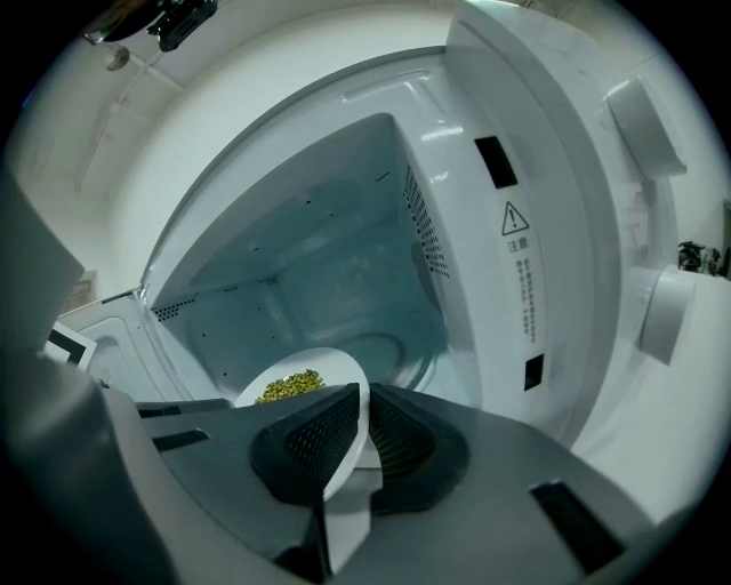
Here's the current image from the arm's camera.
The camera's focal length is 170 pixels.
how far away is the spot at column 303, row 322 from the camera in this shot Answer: The camera depth at the spot at column 303, row 322 is 384 mm.
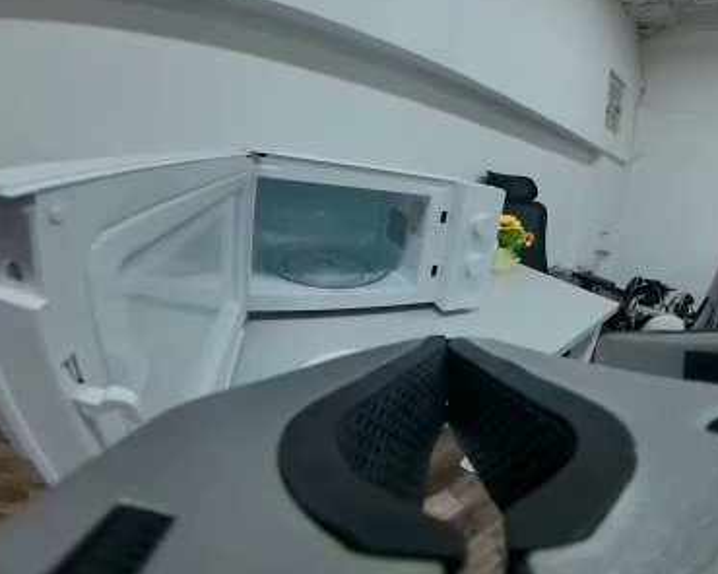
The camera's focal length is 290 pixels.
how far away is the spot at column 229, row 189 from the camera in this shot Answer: The camera depth at the spot at column 229, row 189 is 296 mm.
